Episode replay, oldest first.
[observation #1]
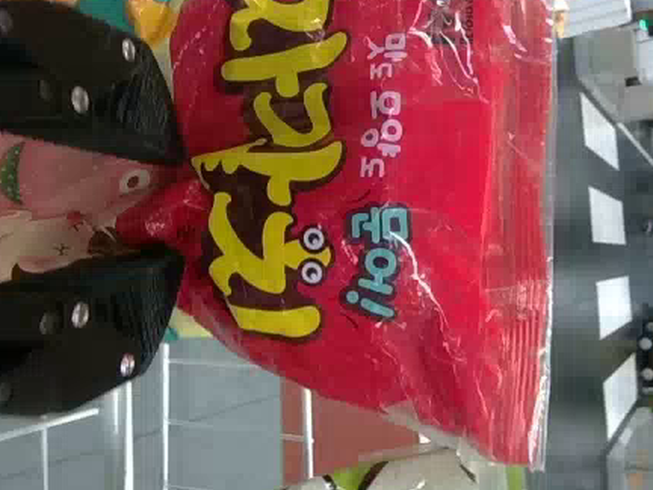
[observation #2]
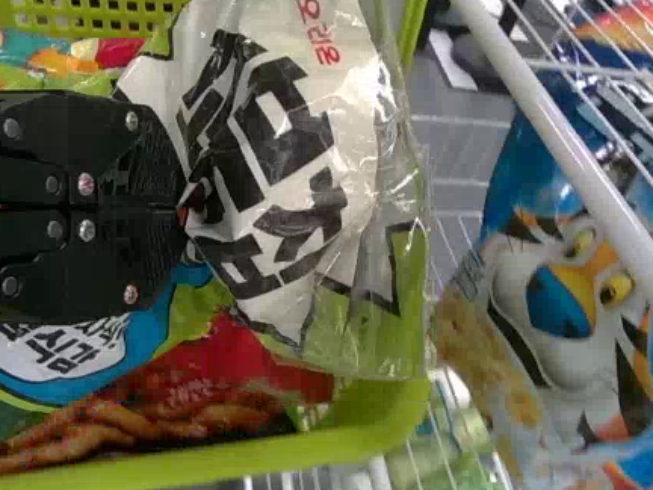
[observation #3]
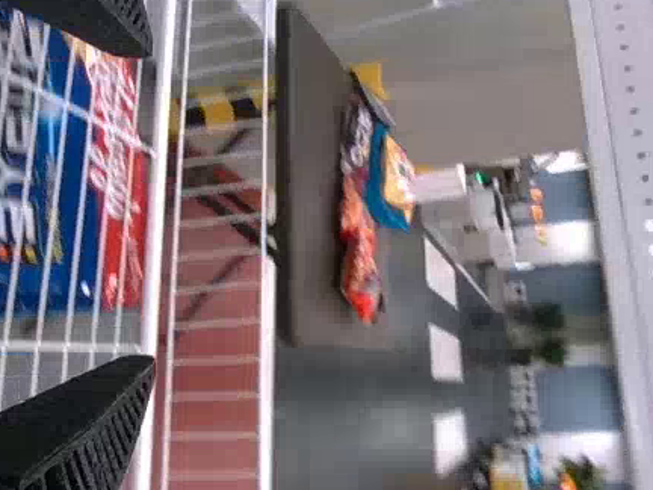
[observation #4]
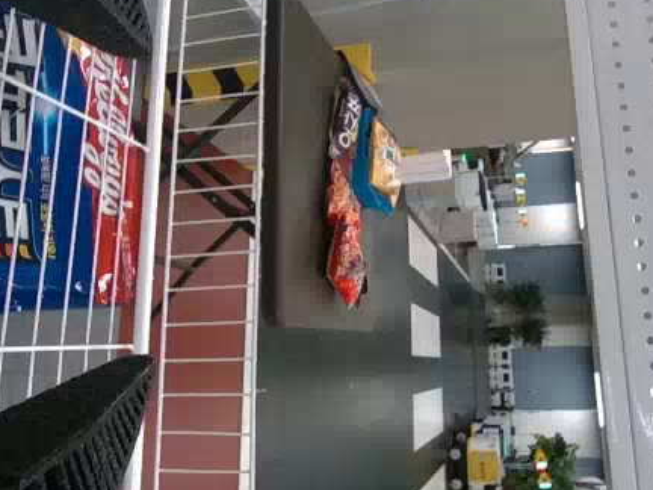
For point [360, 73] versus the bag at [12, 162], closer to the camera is the bag at [12, 162].
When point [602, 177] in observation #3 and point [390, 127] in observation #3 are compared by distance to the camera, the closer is point [602, 177] in observation #3.
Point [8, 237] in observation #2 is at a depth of 0.12 metres.
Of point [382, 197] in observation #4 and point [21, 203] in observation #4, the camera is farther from point [382, 197] in observation #4.
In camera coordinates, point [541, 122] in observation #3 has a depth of 1.99 metres.
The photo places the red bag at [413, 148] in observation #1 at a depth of 0.14 metres.
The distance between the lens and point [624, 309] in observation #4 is 0.34 metres.
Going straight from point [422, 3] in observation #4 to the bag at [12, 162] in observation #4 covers 1.50 metres.
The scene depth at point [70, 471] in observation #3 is 0.13 metres.
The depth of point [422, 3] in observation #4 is 1.70 metres.
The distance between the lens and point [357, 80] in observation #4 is 1.67 metres.
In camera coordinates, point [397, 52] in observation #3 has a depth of 1.77 metres.
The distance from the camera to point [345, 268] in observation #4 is 1.41 metres.
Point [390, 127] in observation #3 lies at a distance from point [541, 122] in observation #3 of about 0.62 metres.
